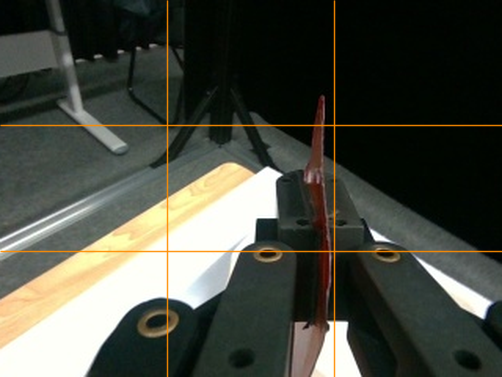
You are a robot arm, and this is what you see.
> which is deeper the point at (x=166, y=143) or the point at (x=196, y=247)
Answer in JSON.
{"value": "point at (x=166, y=143)"}
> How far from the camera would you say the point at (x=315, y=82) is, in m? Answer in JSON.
{"value_m": 1.41}
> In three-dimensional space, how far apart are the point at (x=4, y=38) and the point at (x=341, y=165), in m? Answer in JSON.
{"value_m": 1.44}
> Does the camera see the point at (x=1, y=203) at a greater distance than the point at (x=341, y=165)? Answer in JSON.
{"value": false}
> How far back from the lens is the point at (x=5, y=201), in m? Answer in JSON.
{"value_m": 1.26}
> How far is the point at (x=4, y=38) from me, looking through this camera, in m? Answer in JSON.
{"value_m": 1.37}
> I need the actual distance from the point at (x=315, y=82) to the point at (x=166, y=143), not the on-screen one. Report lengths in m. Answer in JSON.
{"value_m": 0.74}
